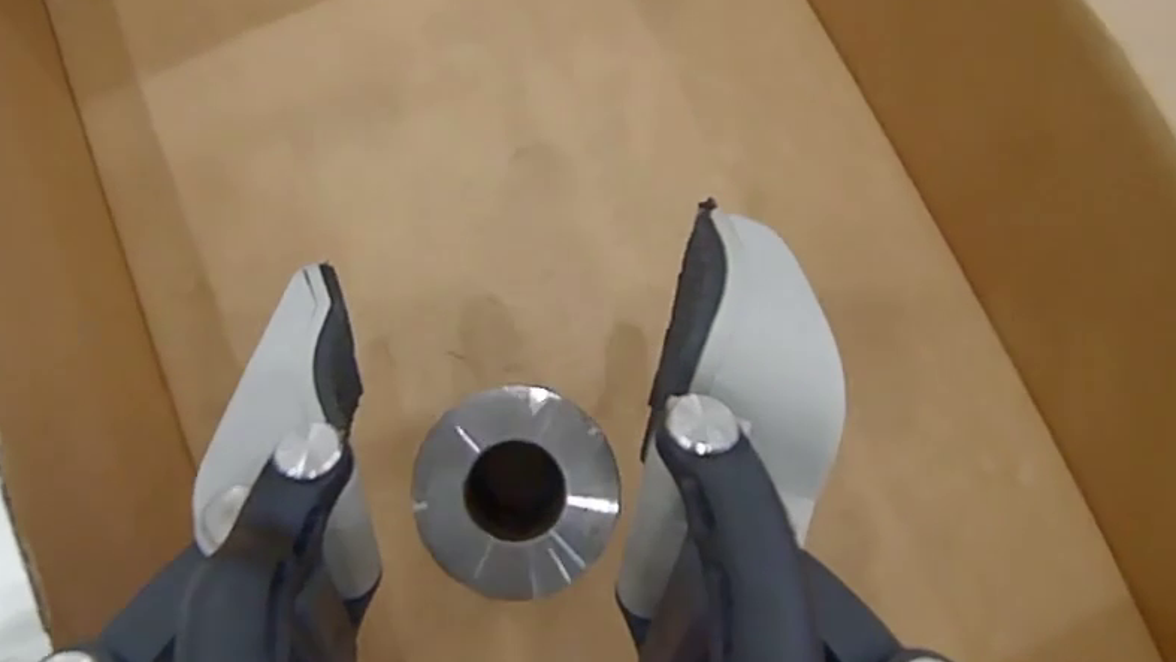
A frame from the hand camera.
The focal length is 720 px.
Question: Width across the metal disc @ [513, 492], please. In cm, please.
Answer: 3.7 centimeters

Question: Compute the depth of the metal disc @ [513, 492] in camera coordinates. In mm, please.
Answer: 130 millimeters

